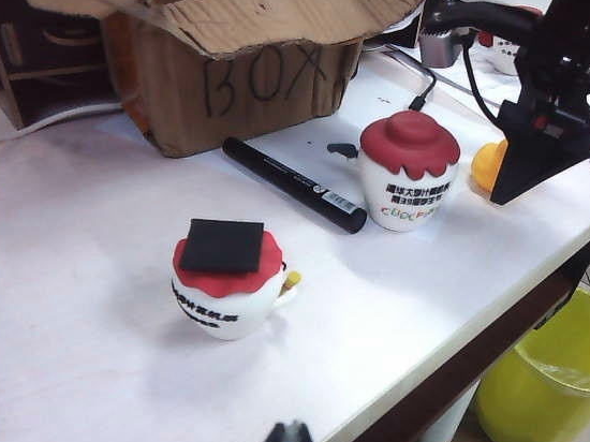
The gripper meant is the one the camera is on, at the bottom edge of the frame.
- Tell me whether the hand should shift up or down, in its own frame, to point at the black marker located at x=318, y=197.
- down
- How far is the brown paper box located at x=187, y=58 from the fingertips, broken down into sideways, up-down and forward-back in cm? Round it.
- left 10 centimetres; up 3 centimetres; forward 29 centimetres
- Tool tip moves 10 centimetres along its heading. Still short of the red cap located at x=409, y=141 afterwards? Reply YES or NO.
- YES
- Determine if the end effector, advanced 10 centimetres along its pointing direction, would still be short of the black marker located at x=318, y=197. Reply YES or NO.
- YES
